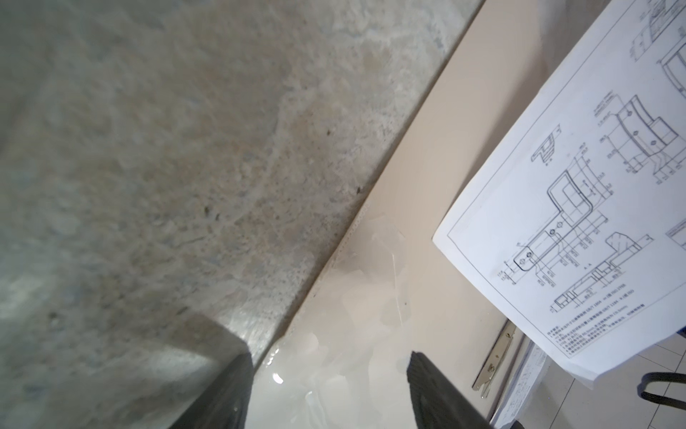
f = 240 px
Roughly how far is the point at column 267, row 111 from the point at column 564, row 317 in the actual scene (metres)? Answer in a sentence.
Taking depth into account, the point at column 267, row 111 and the point at column 564, row 317 are 0.236 metres apart.
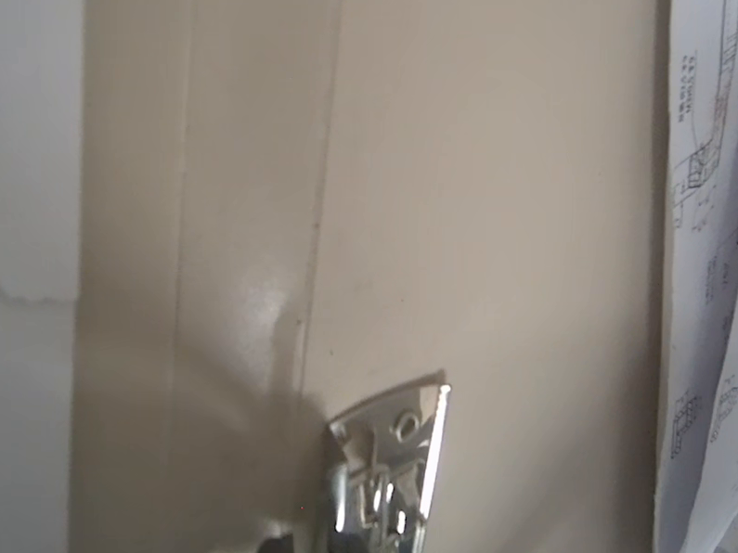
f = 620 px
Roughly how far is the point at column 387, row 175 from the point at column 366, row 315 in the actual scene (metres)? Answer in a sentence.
Taking depth into account, the point at column 387, row 175 and the point at column 366, row 315 are 0.022 metres apart.
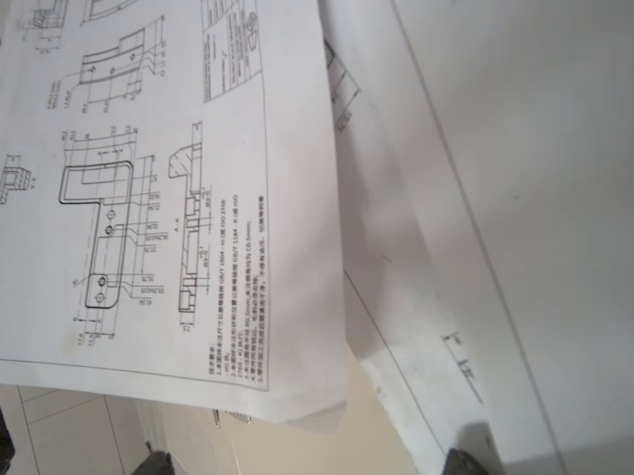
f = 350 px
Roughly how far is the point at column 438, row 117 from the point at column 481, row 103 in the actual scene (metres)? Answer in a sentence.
Taking depth into account, the point at column 438, row 117 and the point at column 481, row 103 are 0.010 metres apart.
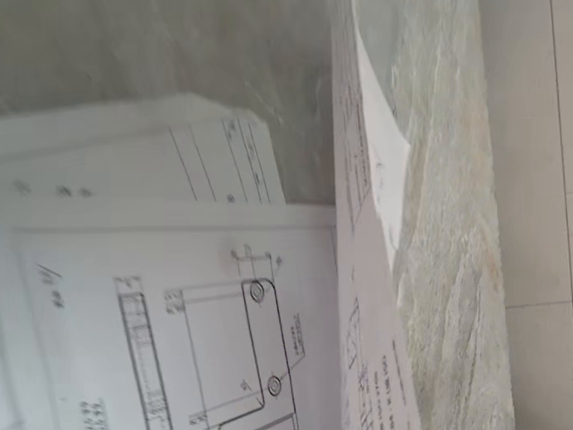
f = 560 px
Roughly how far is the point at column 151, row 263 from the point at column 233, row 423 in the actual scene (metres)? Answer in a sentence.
Taking depth into account, the point at column 151, row 263 and the point at column 233, row 423 are 0.066 metres apart.
